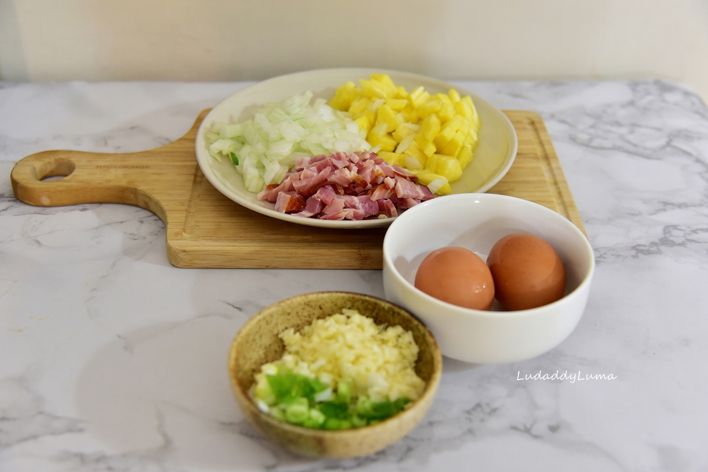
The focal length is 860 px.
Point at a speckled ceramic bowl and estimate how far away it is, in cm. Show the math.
Position in the image: (271, 349)
Edge pixels: (230, 351), (435, 393)
Span in the image = √((435 - 230)² + (393 - 351)²) = 209 px
Physical span ≈ 12.3 cm
Depth = focal length · physical span / span in the image = 860 · 12.3 / 209 = 50.6 cm
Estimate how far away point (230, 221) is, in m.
0.651
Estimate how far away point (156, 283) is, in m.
0.615
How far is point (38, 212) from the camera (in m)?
0.685
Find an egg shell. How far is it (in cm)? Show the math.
Position in the image: (457, 278)
Edge pixels: (420, 263), (493, 293)
Span in the image = √((493 - 420)² + (293 - 263)²) = 79 px
Physical span ≈ 4.9 cm
Depth = focal length · physical span / span in the image = 860 · 4.9 / 79 = 53.3 cm
